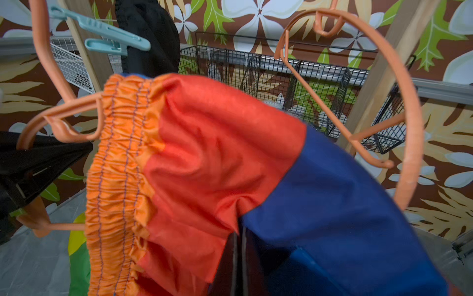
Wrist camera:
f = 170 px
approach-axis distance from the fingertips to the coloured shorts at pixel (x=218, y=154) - 9 mm
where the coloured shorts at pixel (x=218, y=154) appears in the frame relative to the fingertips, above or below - above
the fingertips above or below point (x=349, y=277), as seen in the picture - above
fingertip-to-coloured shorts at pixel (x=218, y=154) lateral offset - 14 mm left
